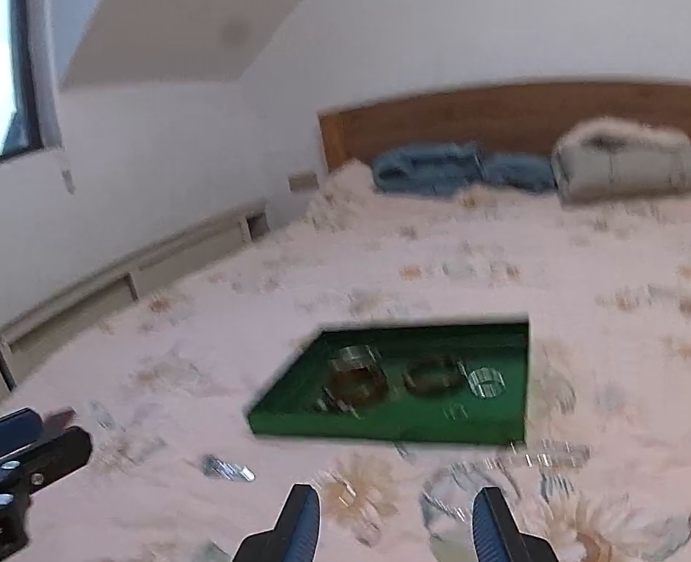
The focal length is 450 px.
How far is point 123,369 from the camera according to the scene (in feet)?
2.544

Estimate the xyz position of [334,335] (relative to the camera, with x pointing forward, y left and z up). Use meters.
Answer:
(0.650, 0.016, -0.079)

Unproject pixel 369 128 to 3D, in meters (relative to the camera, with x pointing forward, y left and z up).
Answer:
(2.036, -0.098, 0.721)

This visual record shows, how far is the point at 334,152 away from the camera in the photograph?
2146 millimetres

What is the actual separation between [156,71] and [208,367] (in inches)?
64.12

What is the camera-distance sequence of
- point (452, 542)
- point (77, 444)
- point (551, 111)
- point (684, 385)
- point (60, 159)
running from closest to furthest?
point (77, 444)
point (452, 542)
point (684, 385)
point (60, 159)
point (551, 111)

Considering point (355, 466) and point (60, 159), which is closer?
point (355, 466)

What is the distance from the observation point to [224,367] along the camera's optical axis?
0.682 m

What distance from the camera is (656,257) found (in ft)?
2.549

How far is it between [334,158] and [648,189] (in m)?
1.414

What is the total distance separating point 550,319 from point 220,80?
2126 millimetres

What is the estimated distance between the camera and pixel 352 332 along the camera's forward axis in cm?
63.9

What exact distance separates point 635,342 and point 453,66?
1698mm

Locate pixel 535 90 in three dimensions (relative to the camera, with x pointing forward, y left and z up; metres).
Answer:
(1.660, -0.750, 0.835)

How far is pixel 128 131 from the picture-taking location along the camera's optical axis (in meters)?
1.667

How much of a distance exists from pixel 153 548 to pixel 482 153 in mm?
1616

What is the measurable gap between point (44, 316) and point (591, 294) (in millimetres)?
1593

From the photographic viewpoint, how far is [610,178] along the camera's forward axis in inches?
48.41

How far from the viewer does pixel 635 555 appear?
0.713 ft

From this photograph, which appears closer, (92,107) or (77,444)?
(77,444)

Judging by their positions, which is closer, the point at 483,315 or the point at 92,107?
the point at 483,315

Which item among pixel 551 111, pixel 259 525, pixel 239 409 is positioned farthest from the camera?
pixel 551 111

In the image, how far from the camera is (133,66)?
1.593 metres
